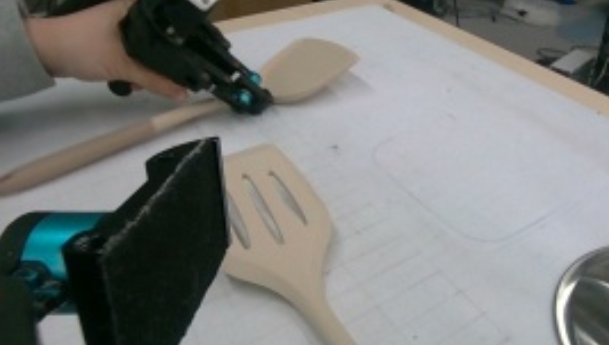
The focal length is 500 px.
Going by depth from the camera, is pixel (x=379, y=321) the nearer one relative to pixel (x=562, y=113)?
Yes.
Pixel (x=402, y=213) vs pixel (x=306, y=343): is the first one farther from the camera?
Yes.
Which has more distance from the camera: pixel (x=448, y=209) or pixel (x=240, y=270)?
Pixel (x=448, y=209).
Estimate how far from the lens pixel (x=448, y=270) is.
Approx. 31.0 cm.
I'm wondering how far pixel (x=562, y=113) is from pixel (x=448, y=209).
Approx. 19.1 cm.
